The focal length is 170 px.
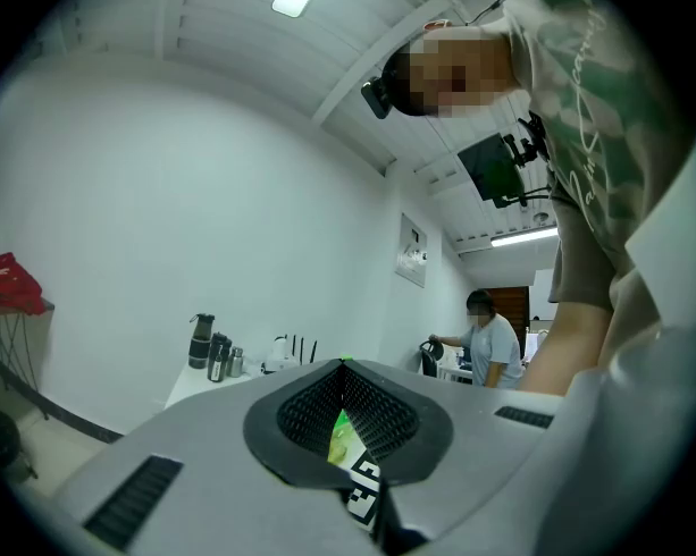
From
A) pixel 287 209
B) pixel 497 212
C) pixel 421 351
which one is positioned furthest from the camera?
pixel 497 212

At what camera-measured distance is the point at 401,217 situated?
147.0 cm

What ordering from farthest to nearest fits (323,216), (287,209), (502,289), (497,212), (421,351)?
(502,289), (497,212), (421,351), (323,216), (287,209)

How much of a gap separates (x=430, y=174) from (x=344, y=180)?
3.748 ft

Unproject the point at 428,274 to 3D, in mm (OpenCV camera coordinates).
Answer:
(823, -40, 1676)

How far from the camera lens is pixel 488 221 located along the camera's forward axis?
7.085 ft

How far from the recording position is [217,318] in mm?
765

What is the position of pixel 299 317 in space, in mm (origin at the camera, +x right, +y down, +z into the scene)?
(-306, 248, 1043)

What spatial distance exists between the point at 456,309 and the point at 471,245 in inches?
46.62

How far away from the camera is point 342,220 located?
1316mm

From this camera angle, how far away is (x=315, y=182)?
1.196 meters

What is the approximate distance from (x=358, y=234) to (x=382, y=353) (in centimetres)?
96.6

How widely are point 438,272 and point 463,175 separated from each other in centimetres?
116.3

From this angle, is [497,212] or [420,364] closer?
[420,364]

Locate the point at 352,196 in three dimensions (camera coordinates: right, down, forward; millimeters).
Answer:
(42, -704, 1409)

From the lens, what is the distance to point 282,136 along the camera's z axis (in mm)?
1045

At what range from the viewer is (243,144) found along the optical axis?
34.40 inches

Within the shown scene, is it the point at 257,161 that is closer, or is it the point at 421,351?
the point at 257,161

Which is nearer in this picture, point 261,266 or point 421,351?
point 261,266

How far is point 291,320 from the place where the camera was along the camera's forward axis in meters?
1.010

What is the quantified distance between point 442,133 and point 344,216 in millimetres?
1276

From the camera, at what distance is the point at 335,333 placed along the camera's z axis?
1186 millimetres

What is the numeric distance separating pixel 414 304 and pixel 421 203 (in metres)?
1.117
